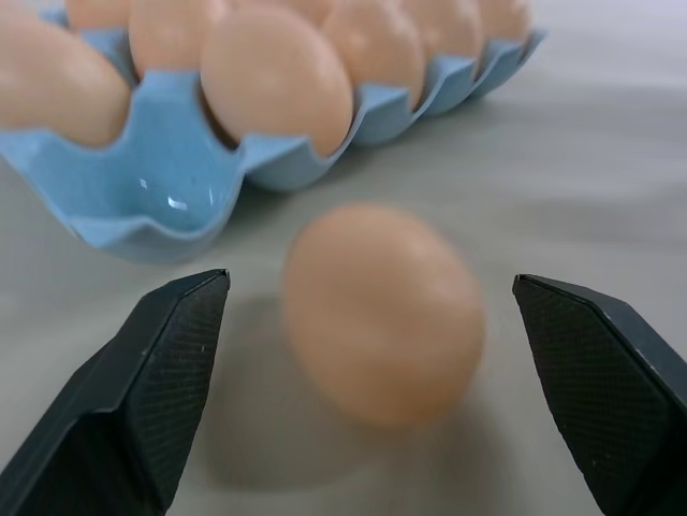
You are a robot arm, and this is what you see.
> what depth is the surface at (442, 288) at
0.085 metres
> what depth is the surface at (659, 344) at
0.065 metres
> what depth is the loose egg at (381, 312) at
0.080 metres
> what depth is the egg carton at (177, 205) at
0.124 metres
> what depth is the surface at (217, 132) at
0.127 metres
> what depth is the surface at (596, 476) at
0.070 metres
